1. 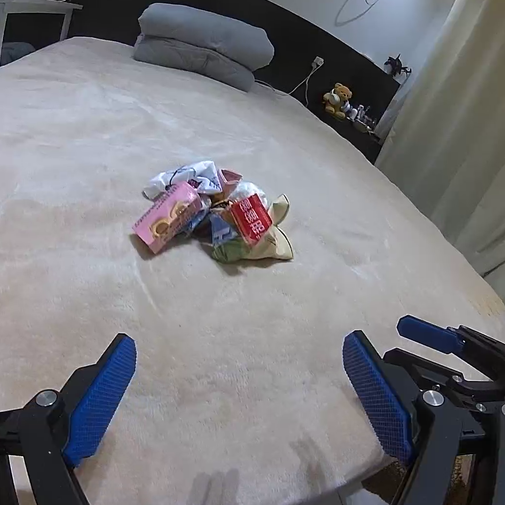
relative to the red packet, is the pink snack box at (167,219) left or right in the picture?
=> left
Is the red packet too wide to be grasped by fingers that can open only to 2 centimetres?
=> yes
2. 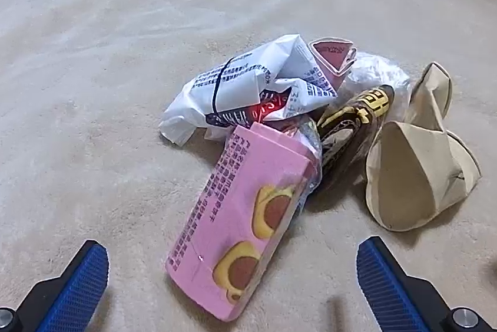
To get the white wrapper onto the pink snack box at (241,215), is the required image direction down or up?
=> down
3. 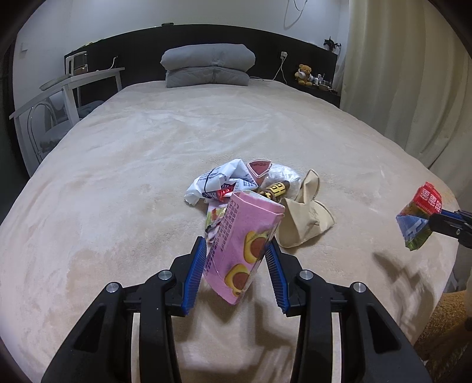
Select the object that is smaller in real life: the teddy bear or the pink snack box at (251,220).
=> the pink snack box
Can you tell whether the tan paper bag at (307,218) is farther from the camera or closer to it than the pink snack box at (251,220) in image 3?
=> farther
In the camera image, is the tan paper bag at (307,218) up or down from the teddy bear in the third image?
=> down
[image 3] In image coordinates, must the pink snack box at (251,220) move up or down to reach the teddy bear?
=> up
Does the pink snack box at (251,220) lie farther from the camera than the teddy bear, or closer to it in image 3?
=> closer
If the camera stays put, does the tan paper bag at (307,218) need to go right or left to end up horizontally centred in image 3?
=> left
